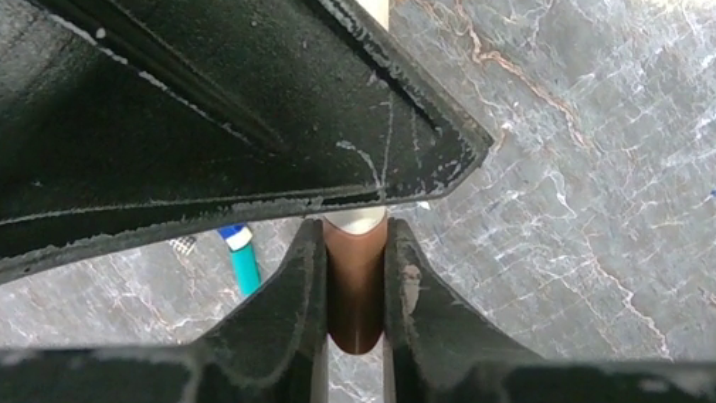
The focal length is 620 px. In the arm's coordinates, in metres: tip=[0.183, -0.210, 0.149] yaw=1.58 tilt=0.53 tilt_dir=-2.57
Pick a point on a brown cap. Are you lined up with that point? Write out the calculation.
Brown cap: pixel (355, 250)
Spot straight below the gripper: (454, 64)
Error right in the picture ≈ 0.007 m, after correcting for the viewing angle (in raw pixels, the point is left of the landing spot)
Error up in the picture ≈ 0.013 m, after correcting for the viewing angle (in raw pixels, the point is below the landing spot)
Picture right, in the arm's axes = (cos(yaw), sin(yaw)) = (cos(1.58), sin(1.58)) = (-0.009, 1.000)
Picture up, in the arm's axes = (-sin(yaw), cos(yaw)) = (-1.000, -0.009)
Move = error right × picture right + error up × picture up = 0.007 × (-0.009, 1.000) + 0.013 × (-1.000, -0.009) = (-0.013, 0.007) m
Goal = tip + move = (0.183, -0.210) + (-0.013, 0.007) = (0.170, -0.203) m
Distance to move = √((-0.013)² + 0.007²) = 0.015 m
Lined up (within 0.02 m)? 0.015 < 0.02, so yes
